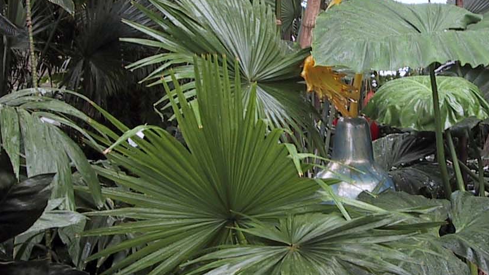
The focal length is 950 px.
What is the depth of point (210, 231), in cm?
301.6
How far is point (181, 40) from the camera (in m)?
3.759
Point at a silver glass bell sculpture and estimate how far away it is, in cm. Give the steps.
Position in the image: (355, 161)
Endpoints: (344, 116), (361, 192)
Size in the image = √((361 - 344)² + (192 - 116)²) = 78 px
True size ≈ 30.4 cm
Depth = focal length · true size / size in the image = 950 · 30.4 / 78 = 370.3 cm
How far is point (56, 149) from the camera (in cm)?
329.5
